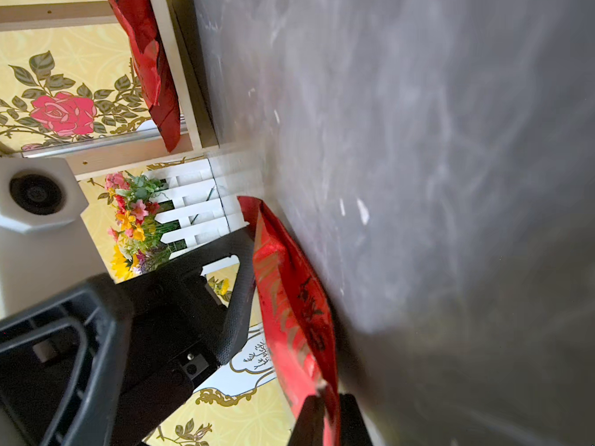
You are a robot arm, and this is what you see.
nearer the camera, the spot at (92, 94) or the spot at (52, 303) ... The spot at (52, 303)
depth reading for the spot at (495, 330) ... 0.037 meters
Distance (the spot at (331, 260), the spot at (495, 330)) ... 0.056 meters
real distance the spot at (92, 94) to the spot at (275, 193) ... 0.676 meters
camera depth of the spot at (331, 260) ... 0.091 meters
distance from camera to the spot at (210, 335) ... 0.180 meters
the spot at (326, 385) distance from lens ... 0.085 meters
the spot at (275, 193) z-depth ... 0.137 meters
